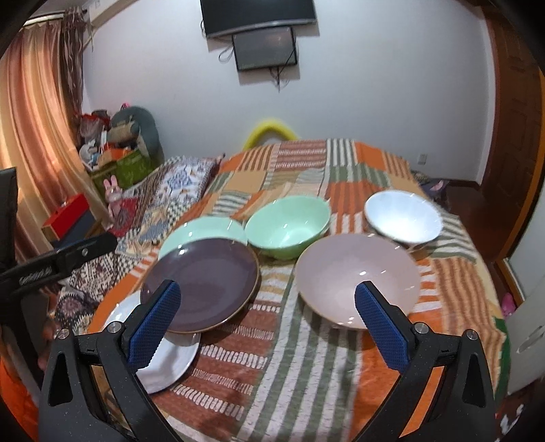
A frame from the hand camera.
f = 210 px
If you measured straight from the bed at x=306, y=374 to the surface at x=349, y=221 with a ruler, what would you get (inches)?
The distance is about 10.6 inches.
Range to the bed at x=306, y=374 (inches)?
It's about 7.3 inches away.
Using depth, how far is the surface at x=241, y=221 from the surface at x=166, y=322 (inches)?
Estimated: 14.5 inches.
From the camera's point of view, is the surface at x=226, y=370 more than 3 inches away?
Yes.
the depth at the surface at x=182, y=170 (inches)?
About 30.3 inches.
